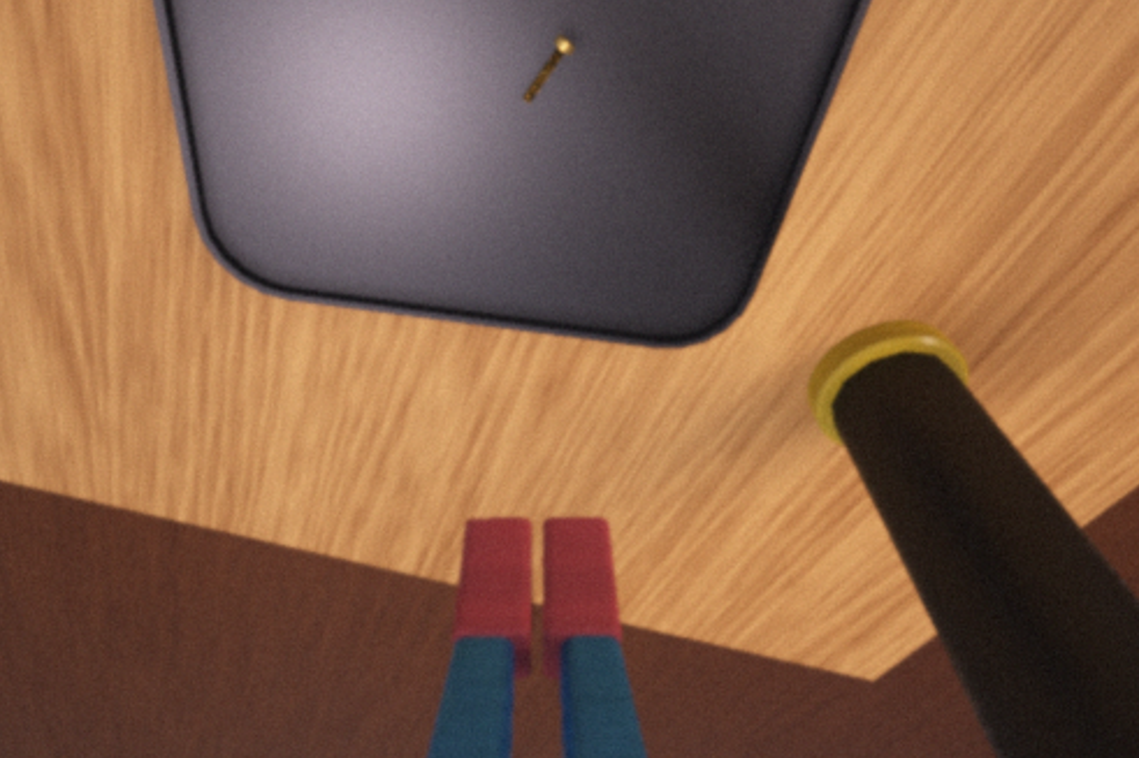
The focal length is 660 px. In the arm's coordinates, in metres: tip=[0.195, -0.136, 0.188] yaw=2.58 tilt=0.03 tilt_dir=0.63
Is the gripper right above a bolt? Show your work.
Bolt: at (548, 66)
Going straight down, the gripper lands at: (545, 80)
Error right in the picture: about 0.002 m
Error up in the picture: about 0.006 m
Picture right, in the arm's axes = (cos(yaw), sin(yaw)) = (cos(2.58), sin(2.58)) = (-0.846, 0.533)
Picture up, in the arm's axes = (-sin(yaw), cos(yaw)) = (-0.533, -0.846)
Move = error right * picture right + error up * picture up = 0.002 * (-0.846, 0.533) + 0.006 * (-0.533, -0.846) = (-0.005, -0.004) m
Goal = tip + move = (0.195, -0.136) + (-0.005, -0.004) = (0.190, -0.140) m
Distance to move = sqrt((-0.005)^2 + (-0.004)^2) = 0.006 m
Lined up (within 0.02 m)? 0.006 < 0.02, so yes
